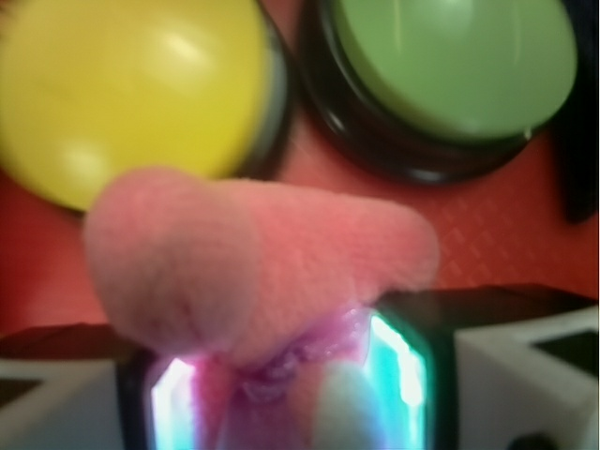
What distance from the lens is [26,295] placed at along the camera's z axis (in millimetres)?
104

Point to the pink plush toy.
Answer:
(254, 262)

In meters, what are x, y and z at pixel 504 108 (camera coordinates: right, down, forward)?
(0.059, -0.033, 0.079)

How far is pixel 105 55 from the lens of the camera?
7.2 centimetres

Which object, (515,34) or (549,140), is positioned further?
(549,140)

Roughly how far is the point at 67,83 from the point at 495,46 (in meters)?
0.113

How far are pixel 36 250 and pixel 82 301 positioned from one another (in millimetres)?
25

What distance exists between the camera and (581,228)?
11.5 centimetres

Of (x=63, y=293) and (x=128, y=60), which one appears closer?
(x=128, y=60)

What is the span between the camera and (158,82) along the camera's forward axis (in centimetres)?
7.3

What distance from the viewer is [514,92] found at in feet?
0.261

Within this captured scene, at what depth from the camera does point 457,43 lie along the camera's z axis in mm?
78

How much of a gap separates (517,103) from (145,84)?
9.8 centimetres

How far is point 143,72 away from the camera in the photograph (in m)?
0.073

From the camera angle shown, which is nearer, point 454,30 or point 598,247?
point 454,30

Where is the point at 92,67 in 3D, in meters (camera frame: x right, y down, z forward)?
(-0.047, -0.040, 0.072)

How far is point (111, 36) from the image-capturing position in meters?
0.072
